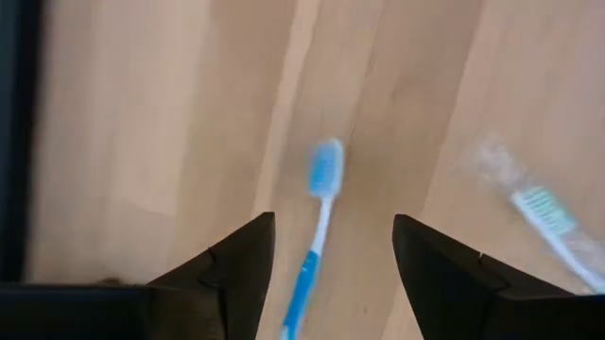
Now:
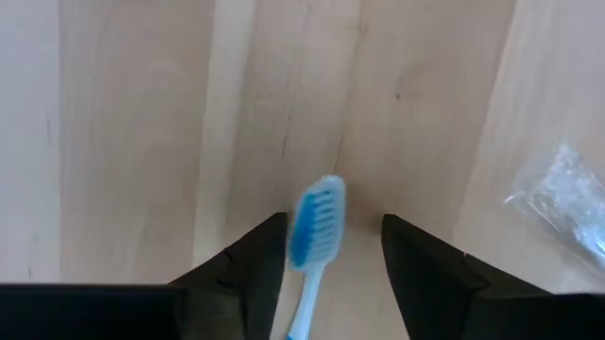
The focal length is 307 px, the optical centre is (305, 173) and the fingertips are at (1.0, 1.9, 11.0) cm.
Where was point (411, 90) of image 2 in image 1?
[402, 93]
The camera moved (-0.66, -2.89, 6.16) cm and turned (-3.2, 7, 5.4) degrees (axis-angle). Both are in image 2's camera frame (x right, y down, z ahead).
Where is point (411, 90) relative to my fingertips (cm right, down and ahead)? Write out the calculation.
Match in image 1: (402, 93)
Lens distortion: small
Corrected for the turn = (402, 93) rotated by (3.2, -7, -5.4) degrees = (355, 70)
Shift in x = 355 - 411 = -56 px
Pixels from centre = 355 - 305 = 50 px
Depth = (focal length * move right - pixels from centre * move ahead) / shift = (307 * (-0.66) - 50 * 6.16) / (-56) = (-202.62 - 308) / (-56) = -510.62 / (-56) = 9.1 cm
Right of the camera = (x - centre x) * depth / focal length = (411 - 305) * 9.1 / 307 = 3.1 cm
Down from the camera = (y - centre y) * depth / focal length = (90 - 173) * 9.1 / 307 = -2.5 cm
From the fingertips = (right, down, depth) - fingertips = (3.1, -2.5, 9.1) - (1.0, 1.9, 11.0) = (2.1, -4.4, -1.9) cm
Would closing now pinch that exact spot? no
